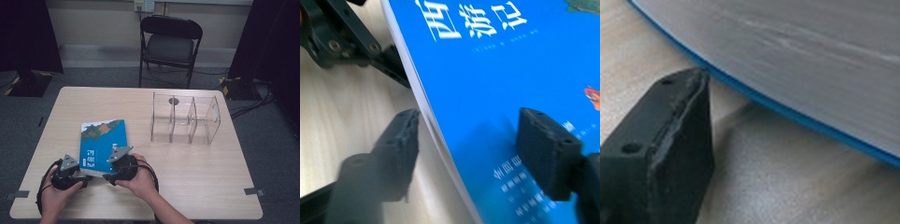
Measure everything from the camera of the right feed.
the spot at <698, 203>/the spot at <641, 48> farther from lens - the spot at <641, 48>
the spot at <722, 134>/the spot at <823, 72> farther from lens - the spot at <722, 134>
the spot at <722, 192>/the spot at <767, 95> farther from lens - the spot at <722, 192>
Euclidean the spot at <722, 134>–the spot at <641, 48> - 34 mm
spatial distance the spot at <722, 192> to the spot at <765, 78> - 39 mm
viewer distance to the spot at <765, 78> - 86 mm
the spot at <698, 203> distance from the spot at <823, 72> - 34 mm
